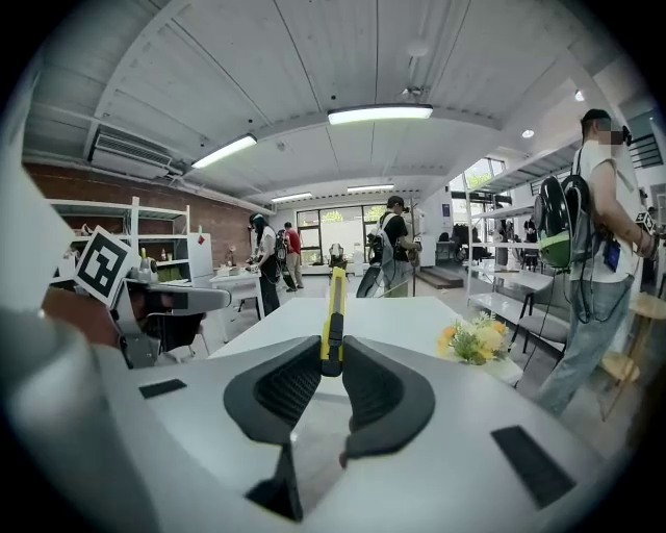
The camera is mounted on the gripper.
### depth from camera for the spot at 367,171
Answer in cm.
336 cm from the camera.

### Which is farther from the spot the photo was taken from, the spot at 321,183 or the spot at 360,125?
That's the spot at 321,183.

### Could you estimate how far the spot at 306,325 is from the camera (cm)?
That's 59 cm.

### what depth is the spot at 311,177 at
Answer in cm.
That's 360 cm.

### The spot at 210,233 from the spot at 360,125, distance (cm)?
Around 404 cm.

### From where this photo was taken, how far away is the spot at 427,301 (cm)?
About 71 cm from the camera.

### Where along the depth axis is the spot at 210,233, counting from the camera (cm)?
Around 335 cm.

